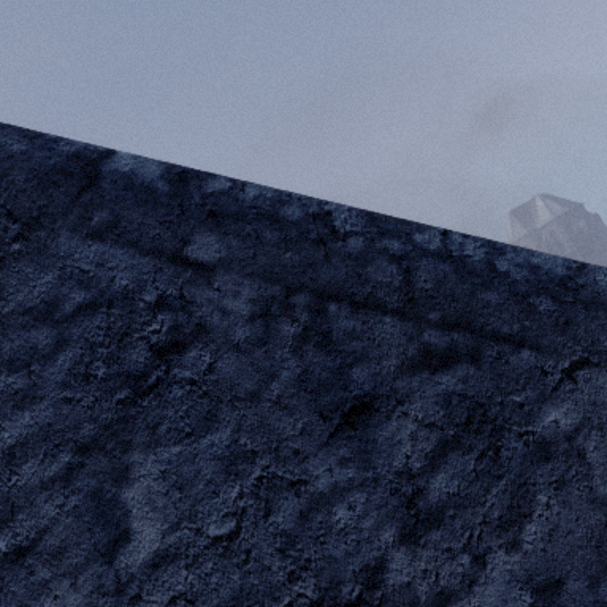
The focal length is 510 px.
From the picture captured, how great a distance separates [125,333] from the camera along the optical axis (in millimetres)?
1509

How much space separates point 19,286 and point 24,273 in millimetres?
37

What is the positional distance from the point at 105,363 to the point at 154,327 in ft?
0.52

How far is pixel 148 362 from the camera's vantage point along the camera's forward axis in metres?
1.49

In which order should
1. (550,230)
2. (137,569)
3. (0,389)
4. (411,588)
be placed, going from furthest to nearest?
(550,230)
(0,389)
(137,569)
(411,588)

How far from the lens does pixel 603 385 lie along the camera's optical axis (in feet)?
4.36

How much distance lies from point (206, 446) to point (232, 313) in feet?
1.16

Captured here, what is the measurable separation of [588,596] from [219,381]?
1.09 m

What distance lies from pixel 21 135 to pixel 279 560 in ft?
4.92

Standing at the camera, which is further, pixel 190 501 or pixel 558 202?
pixel 558 202

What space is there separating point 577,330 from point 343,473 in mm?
749

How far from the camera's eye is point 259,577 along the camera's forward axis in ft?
4.61

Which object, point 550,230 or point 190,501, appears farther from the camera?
point 550,230

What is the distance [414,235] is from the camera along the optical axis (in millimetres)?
1514

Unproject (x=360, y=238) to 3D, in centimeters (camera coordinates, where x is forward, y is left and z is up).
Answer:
(151, -18, 20)

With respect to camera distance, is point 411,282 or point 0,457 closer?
point 411,282

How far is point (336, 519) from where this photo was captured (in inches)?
54.8

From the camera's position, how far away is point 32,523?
1.49m

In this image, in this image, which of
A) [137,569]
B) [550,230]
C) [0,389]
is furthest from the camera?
[550,230]

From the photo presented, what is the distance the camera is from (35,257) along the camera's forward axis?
1.56m

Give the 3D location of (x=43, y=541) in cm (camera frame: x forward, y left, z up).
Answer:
(148, 65, -59)

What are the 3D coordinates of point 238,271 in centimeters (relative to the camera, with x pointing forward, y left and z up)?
(149, 18, 10)

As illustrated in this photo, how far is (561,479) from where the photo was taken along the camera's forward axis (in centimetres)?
132
